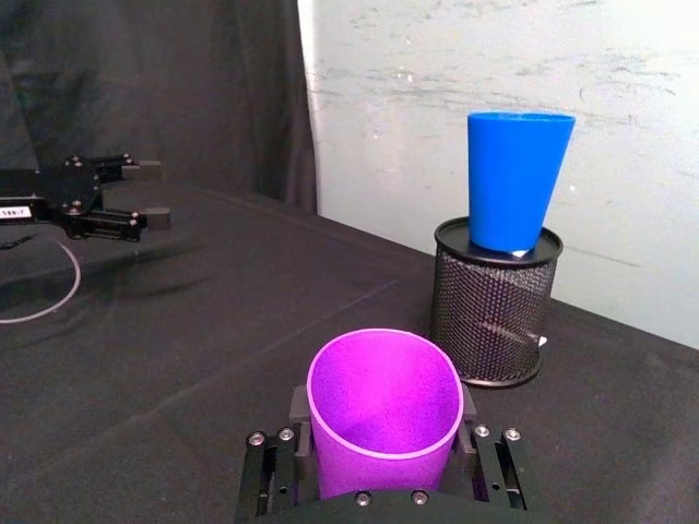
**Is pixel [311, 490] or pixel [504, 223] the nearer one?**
pixel [311, 490]

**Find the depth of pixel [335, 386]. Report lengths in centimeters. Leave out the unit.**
16.5

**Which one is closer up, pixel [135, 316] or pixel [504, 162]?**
pixel [504, 162]

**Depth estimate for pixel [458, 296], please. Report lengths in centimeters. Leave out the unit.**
28.5

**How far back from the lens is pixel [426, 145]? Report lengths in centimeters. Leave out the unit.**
80.1

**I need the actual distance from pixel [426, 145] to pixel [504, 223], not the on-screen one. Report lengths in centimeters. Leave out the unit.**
57.0

